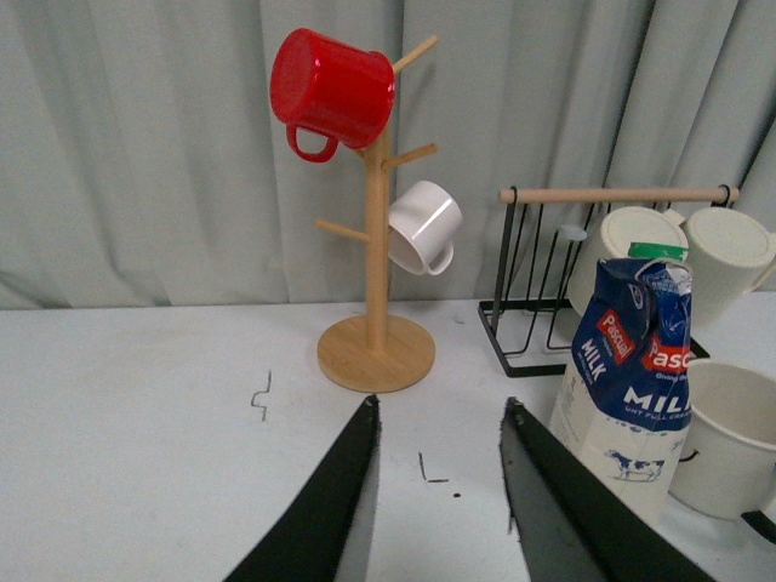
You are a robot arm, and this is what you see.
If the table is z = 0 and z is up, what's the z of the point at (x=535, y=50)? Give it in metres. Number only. 0.289
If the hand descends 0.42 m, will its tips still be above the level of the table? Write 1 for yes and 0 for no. 0.
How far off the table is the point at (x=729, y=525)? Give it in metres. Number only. 0.000
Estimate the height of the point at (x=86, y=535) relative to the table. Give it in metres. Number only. 0.000
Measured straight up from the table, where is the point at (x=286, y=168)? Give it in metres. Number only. 0.182
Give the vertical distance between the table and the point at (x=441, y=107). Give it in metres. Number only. 0.239
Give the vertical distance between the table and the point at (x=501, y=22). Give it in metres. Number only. 0.312
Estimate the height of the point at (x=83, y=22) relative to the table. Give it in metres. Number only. 0.308
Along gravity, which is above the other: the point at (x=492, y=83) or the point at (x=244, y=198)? point at (x=492, y=83)
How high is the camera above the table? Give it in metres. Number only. 0.330
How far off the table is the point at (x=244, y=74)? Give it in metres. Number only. 0.268
